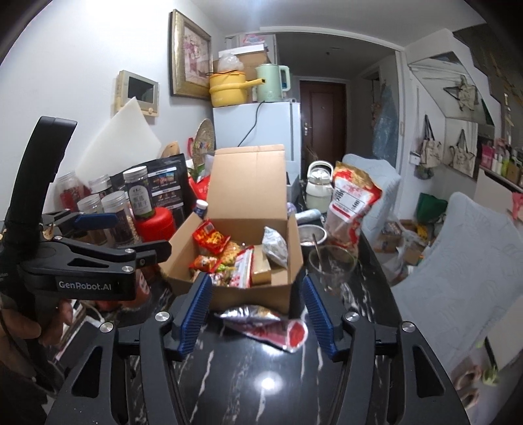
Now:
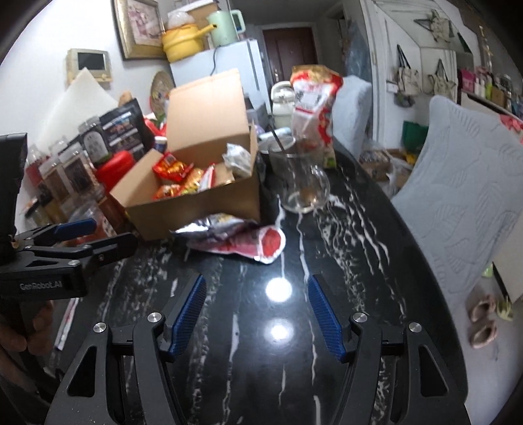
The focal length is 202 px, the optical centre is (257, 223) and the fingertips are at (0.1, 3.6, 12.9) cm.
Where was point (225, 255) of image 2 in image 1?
[257, 339]
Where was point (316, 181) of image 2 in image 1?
[338, 280]
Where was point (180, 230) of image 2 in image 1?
[223, 315]
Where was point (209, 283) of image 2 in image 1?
[242, 361]
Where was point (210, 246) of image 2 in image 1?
[245, 329]
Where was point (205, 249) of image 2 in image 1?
[240, 330]
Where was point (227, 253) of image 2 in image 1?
[259, 338]
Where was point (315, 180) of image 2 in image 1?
[338, 278]
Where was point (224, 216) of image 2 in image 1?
[263, 311]
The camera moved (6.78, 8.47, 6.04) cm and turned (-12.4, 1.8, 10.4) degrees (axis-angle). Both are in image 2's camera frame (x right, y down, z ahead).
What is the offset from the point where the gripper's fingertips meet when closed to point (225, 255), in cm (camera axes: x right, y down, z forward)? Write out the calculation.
In image 1: (257, 339)
Lens distortion: too large to triangulate
Depth by eye ≈ 29.6 cm
Right of the camera ≈ -4.8 cm
Down from the camera ≈ 4.8 cm
Offset = (right, down, depth) − fingertips = (-4.8, 4.8, 29.6) − (0.1, 3.6, 12.9) = (-4.9, 1.2, 16.7) cm
Would closing now pinch that exact spot? no
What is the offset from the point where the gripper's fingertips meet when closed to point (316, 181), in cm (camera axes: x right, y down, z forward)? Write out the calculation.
In image 1: (338, 280)
Lens distortion: too large to triangulate
Depth by eye ≈ 29.2 cm
Right of the camera ≈ 8.9 cm
Down from the camera ≈ -6.3 cm
Offset = (right, down, depth) − fingertips = (8.9, -6.3, 29.2) − (0.1, 3.6, 12.9) = (8.8, -9.9, 16.3) cm
Would closing now pinch that exact spot? no
